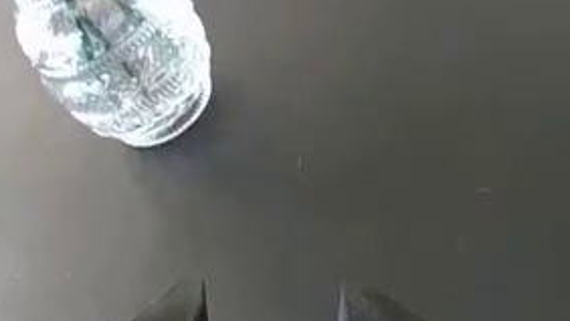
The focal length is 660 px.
Who's closer to the camera, pixel [403, 223] or pixel [393, 35]?
pixel [403, 223]

What's the camera depth reading for pixel [283, 227] (cm)? Digits only.
24.3

Let me know the depth of pixel [225, 287]. Report lengths in cm. Digits only.
23.5

distance camera pixel [122, 85]
Report lengths in cm. Digits only.
26.4

Tell me the distance between the camera and pixel [158, 47]. Report lengths in cm. Digits only.
26.6

Where along the depth axis is pixel [405, 130], counting from the camera (cm)? Digits only.
25.1

Between pixel [405, 130] and pixel [283, 227], how far is it (cm)? Digits only.
5.8

